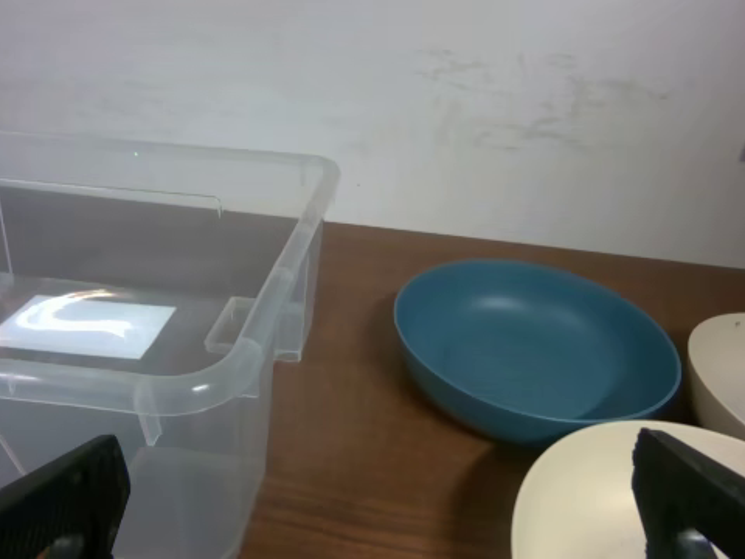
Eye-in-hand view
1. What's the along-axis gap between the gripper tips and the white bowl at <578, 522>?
Looks like 0.113 m.
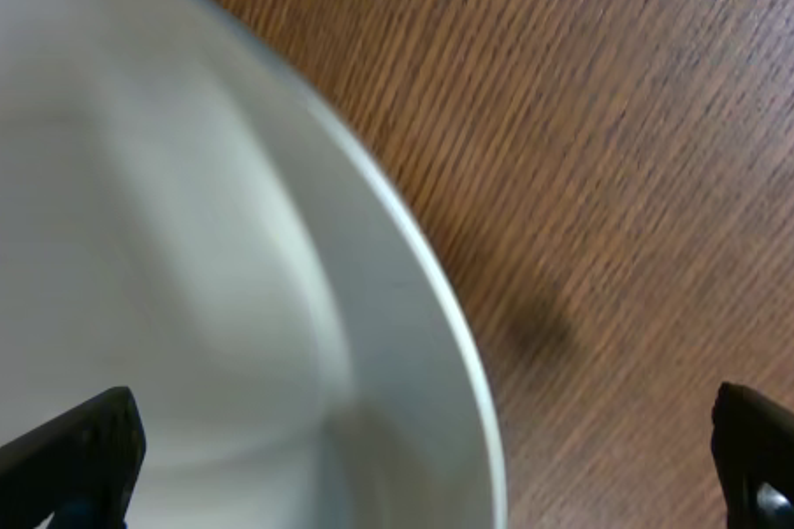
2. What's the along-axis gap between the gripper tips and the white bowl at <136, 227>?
Looks like 0.050 m.
